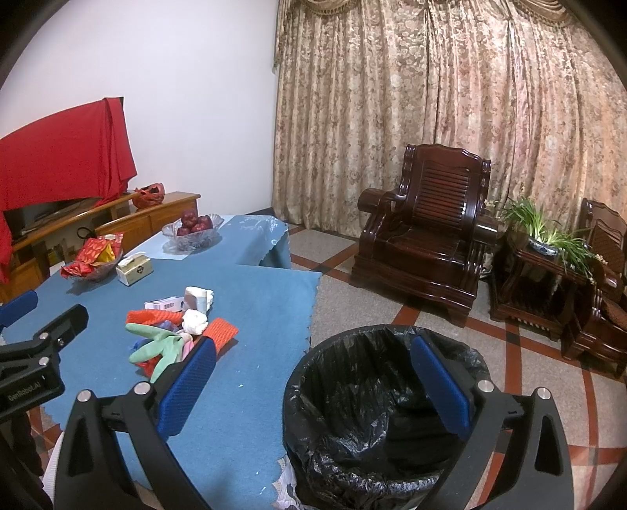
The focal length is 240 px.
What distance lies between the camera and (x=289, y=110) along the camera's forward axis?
89.76 inches

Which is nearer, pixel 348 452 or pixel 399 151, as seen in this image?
pixel 348 452

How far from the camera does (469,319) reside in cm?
124.4

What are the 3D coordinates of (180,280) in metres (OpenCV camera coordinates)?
(-0.411, 0.039, 0.661)

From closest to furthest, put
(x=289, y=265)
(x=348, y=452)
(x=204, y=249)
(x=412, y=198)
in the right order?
(x=348, y=452), (x=204, y=249), (x=289, y=265), (x=412, y=198)

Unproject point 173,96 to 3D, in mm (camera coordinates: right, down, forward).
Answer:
(-1174, -1424, 1373)

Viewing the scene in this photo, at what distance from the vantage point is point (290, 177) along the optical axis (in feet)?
8.445

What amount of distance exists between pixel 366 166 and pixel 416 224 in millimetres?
781

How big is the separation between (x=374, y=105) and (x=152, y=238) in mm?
2057

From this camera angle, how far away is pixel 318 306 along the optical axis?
1.391 metres

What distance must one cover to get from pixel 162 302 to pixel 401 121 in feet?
6.891

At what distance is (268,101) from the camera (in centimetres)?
224.2

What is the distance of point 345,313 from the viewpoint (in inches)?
52.62

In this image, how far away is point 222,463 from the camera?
23.3cm

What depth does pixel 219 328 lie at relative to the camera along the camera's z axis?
435 mm

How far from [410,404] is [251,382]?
32.3 cm

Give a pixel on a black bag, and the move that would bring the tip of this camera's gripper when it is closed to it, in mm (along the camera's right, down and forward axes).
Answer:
(376, 424), offset (128, 284, 277)

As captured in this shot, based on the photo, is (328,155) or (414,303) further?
(328,155)
